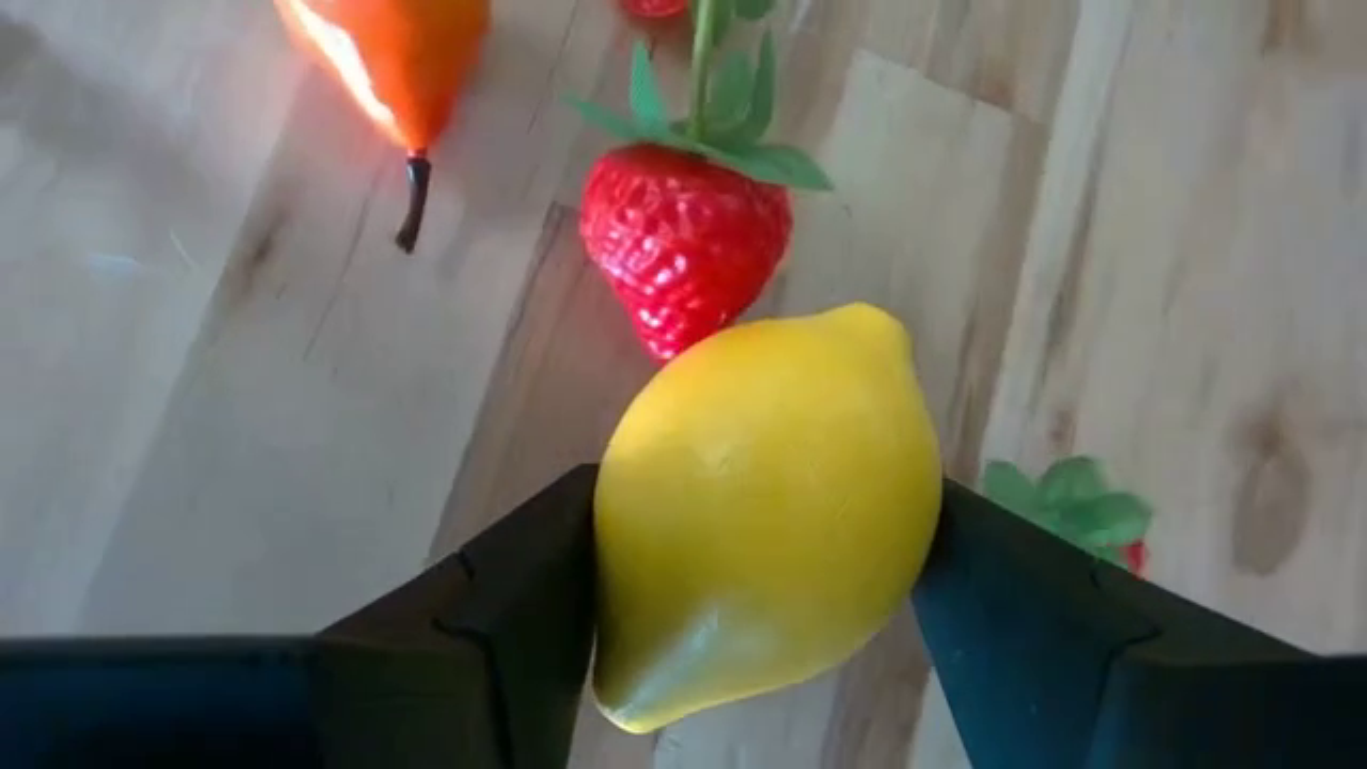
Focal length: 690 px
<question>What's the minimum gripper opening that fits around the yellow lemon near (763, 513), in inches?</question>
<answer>About 1.7 in.</answer>
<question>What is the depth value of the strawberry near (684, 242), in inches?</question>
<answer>Somewhere near 3.7 in.</answer>
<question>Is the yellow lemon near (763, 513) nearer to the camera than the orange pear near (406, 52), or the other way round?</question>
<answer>The yellow lemon.</answer>
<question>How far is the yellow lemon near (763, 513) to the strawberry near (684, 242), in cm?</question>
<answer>I'd say 4.0 cm.</answer>
